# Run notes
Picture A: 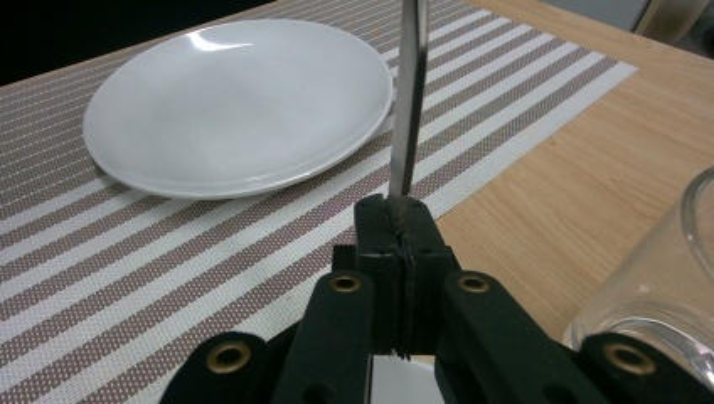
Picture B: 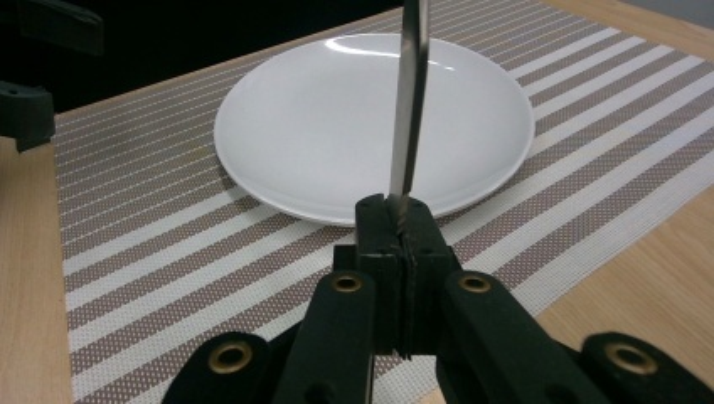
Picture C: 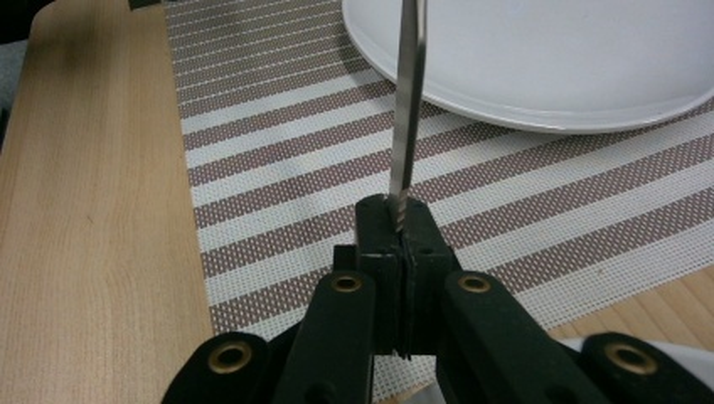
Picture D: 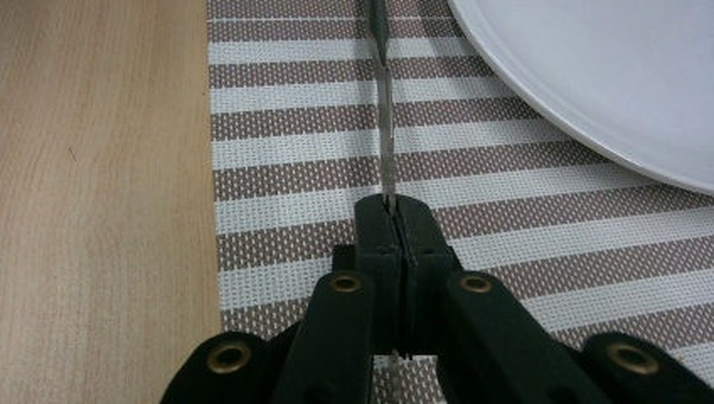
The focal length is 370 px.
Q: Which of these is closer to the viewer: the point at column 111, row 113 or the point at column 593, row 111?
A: point at column 111, row 113
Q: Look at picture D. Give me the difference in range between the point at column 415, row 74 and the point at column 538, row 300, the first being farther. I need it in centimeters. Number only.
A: 3.2
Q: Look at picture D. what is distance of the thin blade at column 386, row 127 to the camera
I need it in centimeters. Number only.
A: 13.2
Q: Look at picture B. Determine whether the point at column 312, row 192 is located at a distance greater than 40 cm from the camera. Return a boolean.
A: false
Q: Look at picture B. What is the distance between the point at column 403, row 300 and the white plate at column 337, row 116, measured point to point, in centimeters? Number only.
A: 19.6
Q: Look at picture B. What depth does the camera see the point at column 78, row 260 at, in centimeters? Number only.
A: 19.1
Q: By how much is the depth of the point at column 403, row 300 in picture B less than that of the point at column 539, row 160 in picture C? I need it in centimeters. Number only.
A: 8.5
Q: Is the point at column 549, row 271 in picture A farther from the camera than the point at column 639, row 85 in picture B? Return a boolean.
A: false
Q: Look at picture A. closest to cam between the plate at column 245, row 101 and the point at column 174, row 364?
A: point at column 174, row 364
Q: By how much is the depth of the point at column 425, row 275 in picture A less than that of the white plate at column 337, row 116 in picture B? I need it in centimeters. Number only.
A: 18.3
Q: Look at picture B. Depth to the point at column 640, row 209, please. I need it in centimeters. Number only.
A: 19.2
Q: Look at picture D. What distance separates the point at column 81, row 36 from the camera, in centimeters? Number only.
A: 13.6
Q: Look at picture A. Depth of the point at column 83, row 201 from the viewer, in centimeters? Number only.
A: 20.8
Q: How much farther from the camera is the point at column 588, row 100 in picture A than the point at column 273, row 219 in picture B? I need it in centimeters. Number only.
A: 5.9
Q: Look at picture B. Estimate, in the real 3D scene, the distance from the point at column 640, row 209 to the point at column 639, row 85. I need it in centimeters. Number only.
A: 13.2
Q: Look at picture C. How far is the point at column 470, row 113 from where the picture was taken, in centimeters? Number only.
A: 15.3
